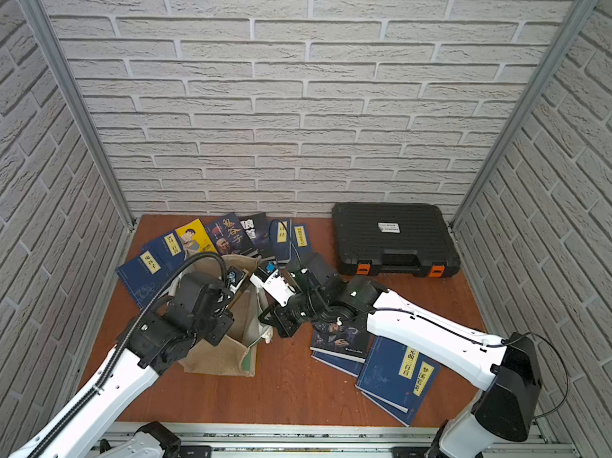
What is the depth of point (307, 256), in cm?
59.2
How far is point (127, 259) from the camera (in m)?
1.134
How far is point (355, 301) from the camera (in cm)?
54.4
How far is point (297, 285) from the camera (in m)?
0.614
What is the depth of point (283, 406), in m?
0.841
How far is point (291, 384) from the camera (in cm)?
87.5
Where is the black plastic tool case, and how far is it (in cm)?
(385, 237), 110.1 cm
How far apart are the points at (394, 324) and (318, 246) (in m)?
0.668
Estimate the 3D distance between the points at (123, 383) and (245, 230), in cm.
77.9
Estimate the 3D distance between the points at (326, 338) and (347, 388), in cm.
13.5
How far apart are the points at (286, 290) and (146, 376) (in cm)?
30.5
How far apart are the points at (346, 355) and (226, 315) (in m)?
0.402
